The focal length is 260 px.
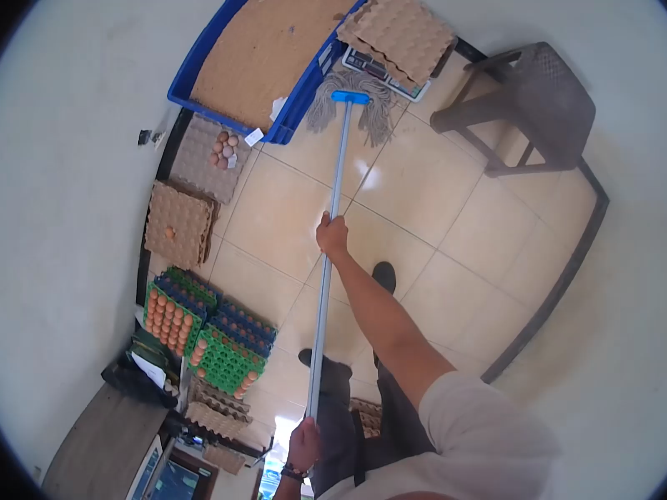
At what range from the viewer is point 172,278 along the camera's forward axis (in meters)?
0.96

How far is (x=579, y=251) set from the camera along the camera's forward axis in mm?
851

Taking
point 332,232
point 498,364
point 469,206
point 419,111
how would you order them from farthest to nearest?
point 498,364, point 469,206, point 419,111, point 332,232

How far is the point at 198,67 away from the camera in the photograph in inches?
25.18

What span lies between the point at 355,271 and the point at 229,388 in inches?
35.85

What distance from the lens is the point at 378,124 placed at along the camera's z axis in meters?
0.84

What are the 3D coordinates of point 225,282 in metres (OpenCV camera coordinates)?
(-0.501, 0.153, 1.104)

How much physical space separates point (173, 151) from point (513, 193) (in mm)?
1480

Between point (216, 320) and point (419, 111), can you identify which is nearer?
point (419, 111)

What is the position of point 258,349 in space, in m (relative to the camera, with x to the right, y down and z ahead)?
(-0.308, 0.404, 0.962)

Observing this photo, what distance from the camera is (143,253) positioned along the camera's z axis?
98.8cm

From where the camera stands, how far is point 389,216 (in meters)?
0.98

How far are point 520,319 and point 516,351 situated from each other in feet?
0.61

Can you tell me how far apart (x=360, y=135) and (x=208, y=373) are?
3.763ft

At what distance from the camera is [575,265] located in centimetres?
85.5

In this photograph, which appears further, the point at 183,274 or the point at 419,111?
the point at 183,274

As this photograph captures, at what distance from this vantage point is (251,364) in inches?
34.69

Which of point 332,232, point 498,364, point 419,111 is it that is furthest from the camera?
point 498,364

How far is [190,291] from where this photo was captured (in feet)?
3.30

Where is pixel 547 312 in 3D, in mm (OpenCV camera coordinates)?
(1138, 351, 986)

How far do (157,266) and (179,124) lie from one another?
68.7cm

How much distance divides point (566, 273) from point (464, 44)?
125.3 cm
